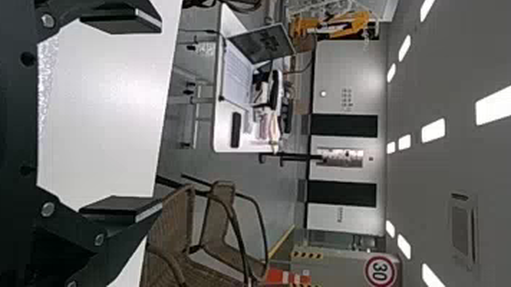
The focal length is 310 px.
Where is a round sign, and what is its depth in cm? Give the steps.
Location: (379, 269)
Edges: (365, 271), (395, 271)
Apparent span = 395 - 365 = 30 px
Physical span ≈ 41.7 cm
Depth = focal length * physical span / apparent span = 310 * 41.7 / 30 = 430.9 cm
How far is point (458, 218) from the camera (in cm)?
392.1
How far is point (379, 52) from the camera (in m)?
8.436
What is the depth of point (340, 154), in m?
8.597
